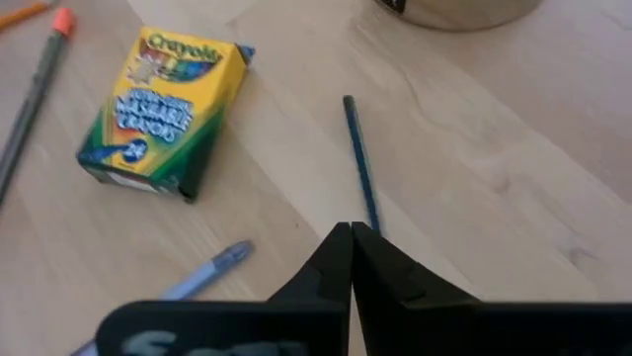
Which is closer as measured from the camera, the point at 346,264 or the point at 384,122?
the point at 346,264

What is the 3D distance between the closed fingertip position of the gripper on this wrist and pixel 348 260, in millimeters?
33

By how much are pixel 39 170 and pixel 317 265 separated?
24.5cm

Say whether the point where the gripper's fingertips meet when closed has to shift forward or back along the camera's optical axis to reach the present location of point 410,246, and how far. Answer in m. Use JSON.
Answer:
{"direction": "forward", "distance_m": 0.069}

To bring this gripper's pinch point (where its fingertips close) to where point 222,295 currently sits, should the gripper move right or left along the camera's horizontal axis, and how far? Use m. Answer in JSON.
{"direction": "left", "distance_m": 0.064}

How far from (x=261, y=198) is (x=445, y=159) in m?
0.113

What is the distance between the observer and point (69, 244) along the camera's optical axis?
20.2 centimetres

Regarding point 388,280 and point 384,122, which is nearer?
point 388,280

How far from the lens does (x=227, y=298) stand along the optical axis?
18.0 cm

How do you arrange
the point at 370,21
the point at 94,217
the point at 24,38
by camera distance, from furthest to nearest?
the point at 24,38
the point at 370,21
the point at 94,217

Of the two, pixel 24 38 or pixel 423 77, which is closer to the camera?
pixel 423 77

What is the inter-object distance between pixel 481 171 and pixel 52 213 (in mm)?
273

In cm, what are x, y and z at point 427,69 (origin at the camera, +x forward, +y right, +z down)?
(21.0, 7.2, -7.2)

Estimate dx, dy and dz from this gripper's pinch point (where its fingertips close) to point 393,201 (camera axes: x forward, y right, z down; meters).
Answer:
(0.077, 0.034, -0.006)

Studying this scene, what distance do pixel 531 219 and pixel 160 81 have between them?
0.233 metres

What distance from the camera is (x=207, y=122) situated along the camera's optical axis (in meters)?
0.191

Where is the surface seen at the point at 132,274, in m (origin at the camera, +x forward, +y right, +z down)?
(0.191, -0.111, 0.057)

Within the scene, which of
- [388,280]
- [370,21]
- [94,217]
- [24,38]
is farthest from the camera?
[24,38]

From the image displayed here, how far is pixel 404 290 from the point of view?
6.2 cm

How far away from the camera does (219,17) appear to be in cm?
24.5

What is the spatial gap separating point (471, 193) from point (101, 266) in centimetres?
22.6

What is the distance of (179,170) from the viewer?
0.181m

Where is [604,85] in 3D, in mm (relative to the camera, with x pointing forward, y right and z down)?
(193, 174, -57)

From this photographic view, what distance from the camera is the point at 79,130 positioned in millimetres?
228

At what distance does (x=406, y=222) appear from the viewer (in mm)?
182

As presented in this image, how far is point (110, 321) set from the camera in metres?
0.036

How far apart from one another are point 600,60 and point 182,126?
260 mm
